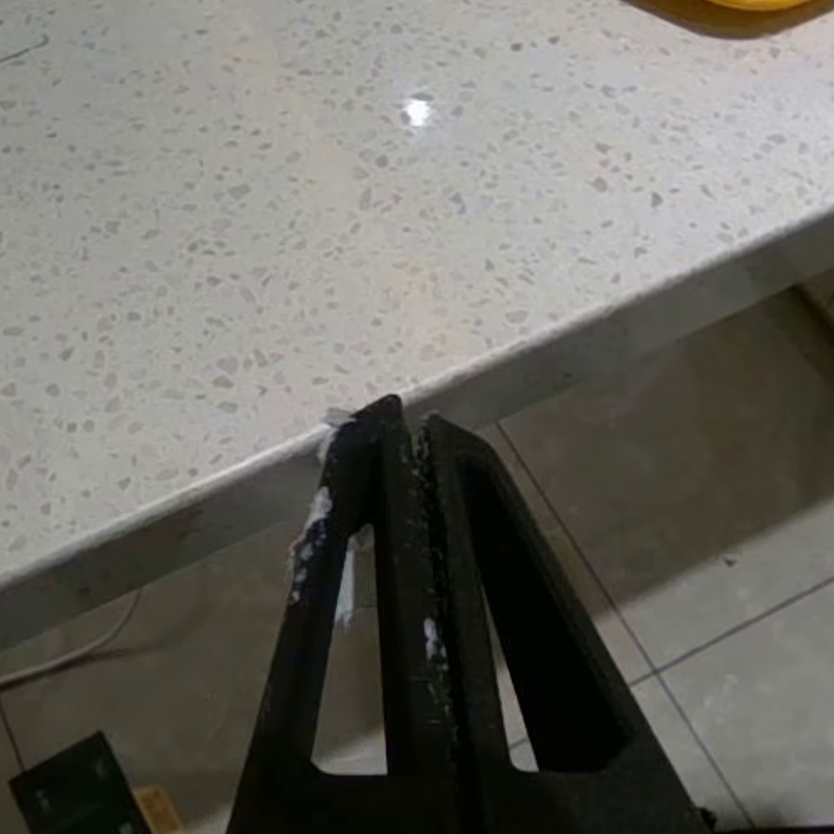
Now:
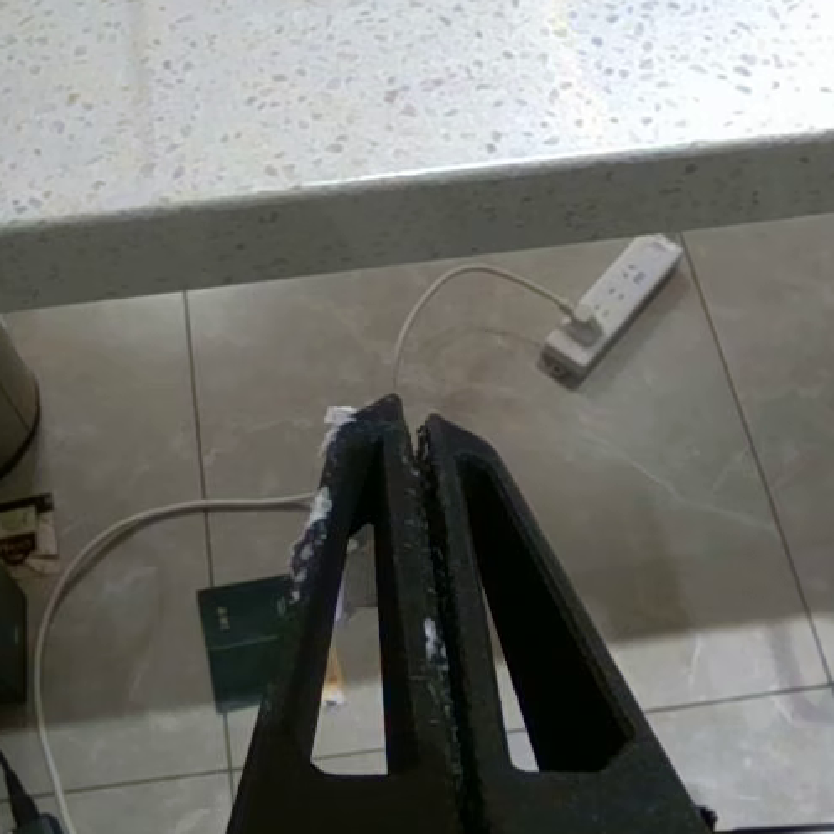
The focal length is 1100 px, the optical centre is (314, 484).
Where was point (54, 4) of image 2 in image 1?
out of view
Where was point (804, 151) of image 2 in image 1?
[314, 456]
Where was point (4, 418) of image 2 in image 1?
out of view
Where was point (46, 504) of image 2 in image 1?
out of view
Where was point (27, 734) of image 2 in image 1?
out of view
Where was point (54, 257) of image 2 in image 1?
out of view
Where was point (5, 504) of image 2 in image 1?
out of view
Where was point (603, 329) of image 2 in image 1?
hidden
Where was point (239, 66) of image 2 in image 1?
out of view
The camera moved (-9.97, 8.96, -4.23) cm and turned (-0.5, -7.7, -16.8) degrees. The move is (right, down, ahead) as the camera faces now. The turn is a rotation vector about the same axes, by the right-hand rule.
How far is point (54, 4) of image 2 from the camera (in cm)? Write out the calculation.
In image 1: out of view, so can't triangulate
Depth ≈ 32.2 cm
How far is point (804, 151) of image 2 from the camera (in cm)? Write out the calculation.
In image 1: (314, 456)
Lens distortion: small
Corrected for the turn = (314, 456) rotated by (0.5, 7.7, 16.8) degrees = (470, 469)
Disparity in x = 470 - 804 = -334 px
Pixels from centre = 470 - 314 = 156 px
Depth = (focal length * move right - pixels from centre * move ahead) / disparity = (1100 * (-9.97) - 156 * (-4.23)) / (-334) = (-10967 - (-659.88)) / (-334) = -10307.12 / (-334) = 30.9 cm
